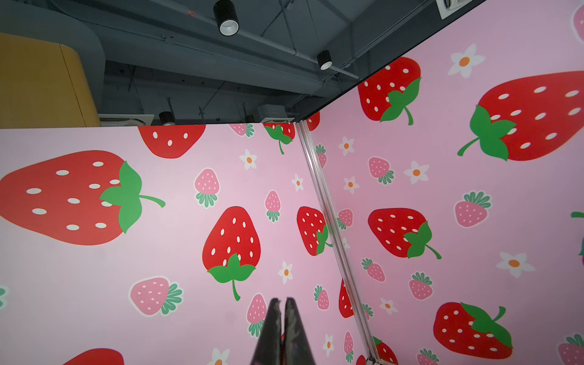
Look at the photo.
<question>How far is the point at (72,61) from me, looking through this camera? Use cm. Number only.</question>
<answer>133.5</answer>
<question>I'd like the distance from the camera to the point at (345,303). Use cm. Number only.</question>
<answer>81.3</answer>
<question>How far does the camera sit from the point at (142,338)? Use cm. Number only.</question>
<answer>38.2</answer>
<question>Quick check: how far is the point at (142,338) from the point at (518,275)? Use cm. Number only.</question>
<answer>85.9</answer>
<question>What's the distance to the point at (518,275) from the camera position? Use cm. Number only.</question>
<answer>50.2</answer>
